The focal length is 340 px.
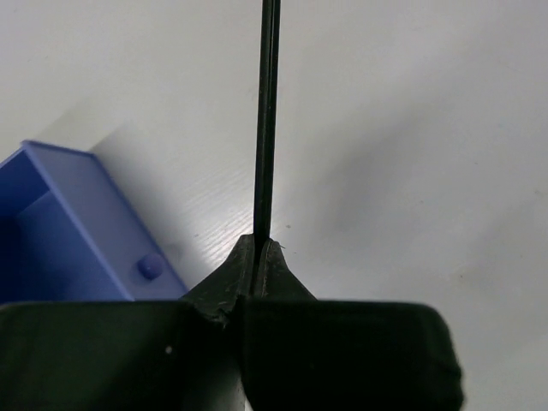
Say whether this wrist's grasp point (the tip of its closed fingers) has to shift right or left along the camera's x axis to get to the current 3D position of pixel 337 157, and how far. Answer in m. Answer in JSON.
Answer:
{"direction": "right", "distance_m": 0.058}

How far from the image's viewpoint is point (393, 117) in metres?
0.27

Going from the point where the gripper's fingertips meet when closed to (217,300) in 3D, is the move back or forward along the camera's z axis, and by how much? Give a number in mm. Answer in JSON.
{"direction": "back", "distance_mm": 70}

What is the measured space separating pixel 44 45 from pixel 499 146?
39.2 cm

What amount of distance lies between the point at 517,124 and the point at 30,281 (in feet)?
1.42

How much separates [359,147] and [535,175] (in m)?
0.14

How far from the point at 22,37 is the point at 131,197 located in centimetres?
17.1

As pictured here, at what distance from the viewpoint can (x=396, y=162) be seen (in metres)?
0.27

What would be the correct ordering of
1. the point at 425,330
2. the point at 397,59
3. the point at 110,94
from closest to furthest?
the point at 425,330
the point at 397,59
the point at 110,94

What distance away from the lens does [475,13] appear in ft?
0.85

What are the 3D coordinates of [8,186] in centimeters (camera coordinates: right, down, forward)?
(-19.9, -1.7, 24.9)

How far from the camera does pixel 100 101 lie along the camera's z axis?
0.29 meters

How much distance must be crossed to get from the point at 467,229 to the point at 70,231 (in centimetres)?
33.7

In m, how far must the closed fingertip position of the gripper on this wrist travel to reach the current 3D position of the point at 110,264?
0.12

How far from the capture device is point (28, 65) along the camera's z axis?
294 millimetres

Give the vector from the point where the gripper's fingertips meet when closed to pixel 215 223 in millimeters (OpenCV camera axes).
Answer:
(-44, -5, 136)

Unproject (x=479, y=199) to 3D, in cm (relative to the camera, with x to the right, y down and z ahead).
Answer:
(16.4, -0.7, 26.6)

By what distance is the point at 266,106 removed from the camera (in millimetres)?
133

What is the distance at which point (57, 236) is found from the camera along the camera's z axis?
0.30m

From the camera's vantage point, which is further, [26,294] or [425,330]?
[26,294]

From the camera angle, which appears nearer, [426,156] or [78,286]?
[426,156]

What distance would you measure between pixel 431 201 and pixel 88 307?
0.910 feet

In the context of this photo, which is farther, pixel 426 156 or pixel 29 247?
pixel 29 247

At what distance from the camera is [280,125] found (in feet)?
0.91

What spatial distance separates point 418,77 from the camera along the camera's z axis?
0.873ft

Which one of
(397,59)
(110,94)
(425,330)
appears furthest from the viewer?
(110,94)

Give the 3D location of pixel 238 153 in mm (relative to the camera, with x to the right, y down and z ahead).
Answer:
(-30, -46, 281)
